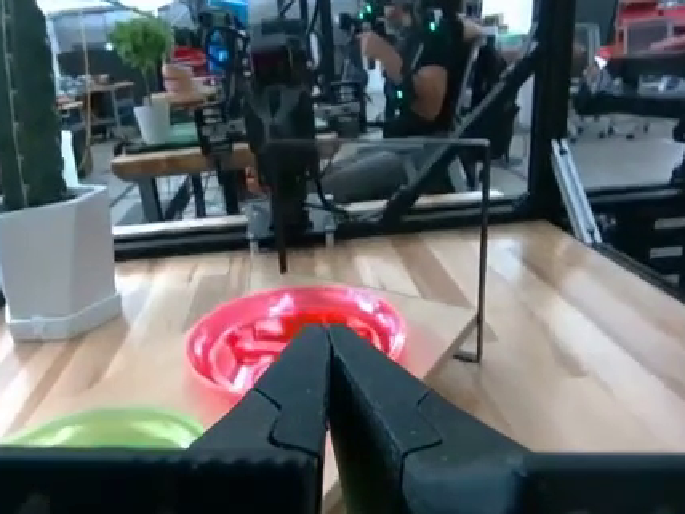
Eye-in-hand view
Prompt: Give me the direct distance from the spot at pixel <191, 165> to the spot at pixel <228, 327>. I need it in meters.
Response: 1.407 m.

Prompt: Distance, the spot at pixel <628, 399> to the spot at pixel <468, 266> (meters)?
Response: 0.267 m.

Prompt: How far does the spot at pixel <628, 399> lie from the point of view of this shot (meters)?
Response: 0.393 m.

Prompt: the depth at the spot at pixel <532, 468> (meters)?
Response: 0.037 m.

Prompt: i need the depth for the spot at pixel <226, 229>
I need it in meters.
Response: 0.783 m.

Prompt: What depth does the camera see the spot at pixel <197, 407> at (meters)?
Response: 0.334 m.

